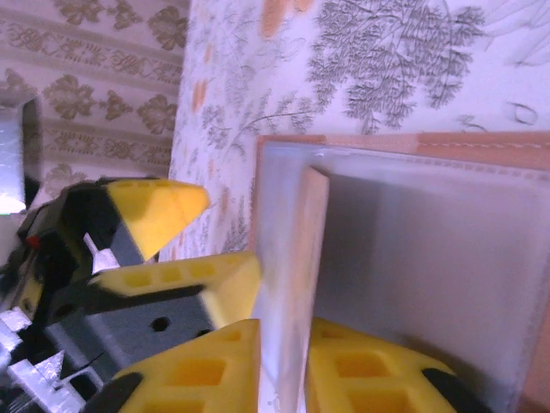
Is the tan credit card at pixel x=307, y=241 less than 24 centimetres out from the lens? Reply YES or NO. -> YES
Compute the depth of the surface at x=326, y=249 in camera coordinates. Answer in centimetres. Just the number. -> 11.6
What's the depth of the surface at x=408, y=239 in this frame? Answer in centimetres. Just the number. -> 8.6
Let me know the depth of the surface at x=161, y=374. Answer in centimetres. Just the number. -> 6.3
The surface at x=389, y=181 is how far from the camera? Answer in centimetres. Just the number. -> 9.3
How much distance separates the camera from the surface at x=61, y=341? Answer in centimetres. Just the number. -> 10.3
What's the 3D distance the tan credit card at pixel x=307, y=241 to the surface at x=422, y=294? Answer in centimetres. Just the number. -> 4.0
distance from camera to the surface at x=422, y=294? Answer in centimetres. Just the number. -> 8.0
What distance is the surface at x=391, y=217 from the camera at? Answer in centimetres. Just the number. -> 9.2
